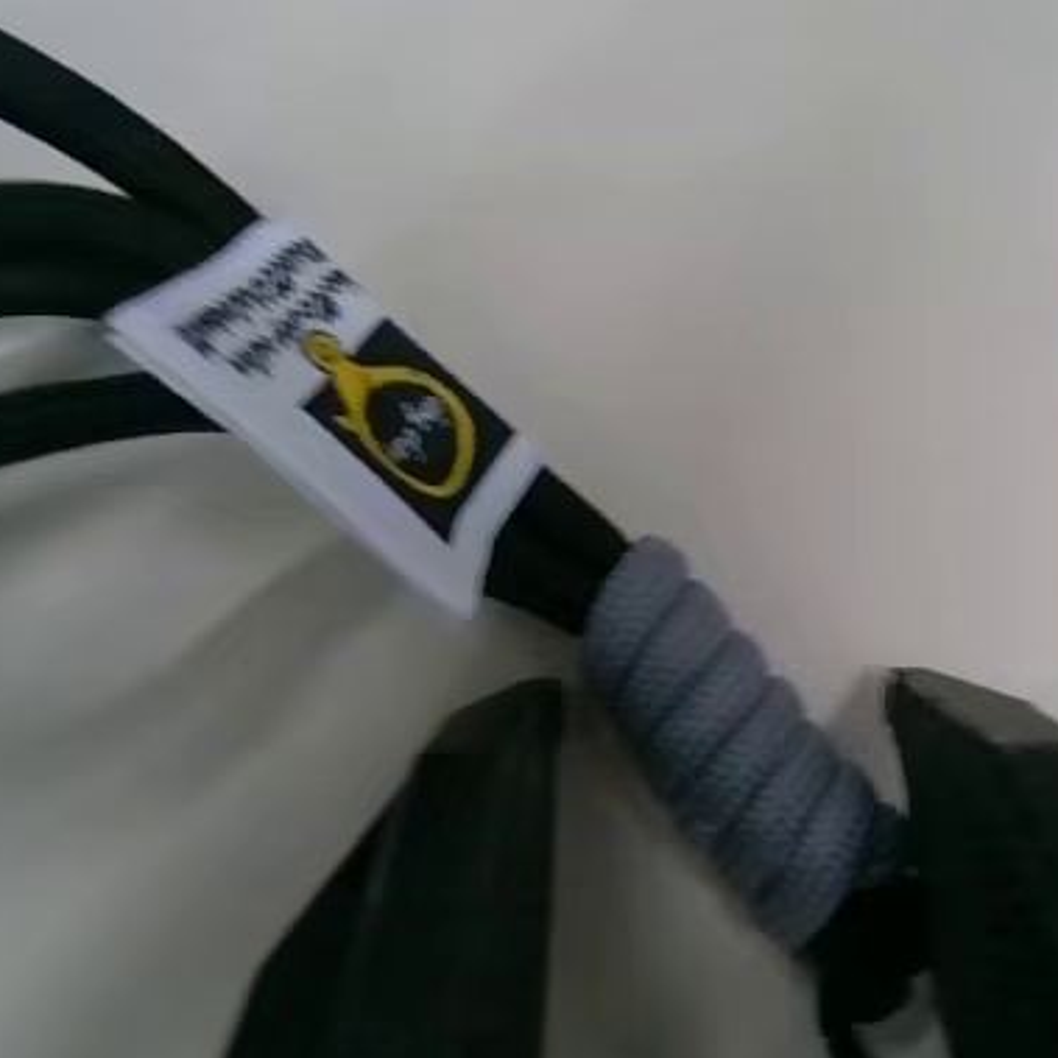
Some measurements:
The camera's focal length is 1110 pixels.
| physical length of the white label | 2.9 cm |
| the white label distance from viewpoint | 7.9 cm |
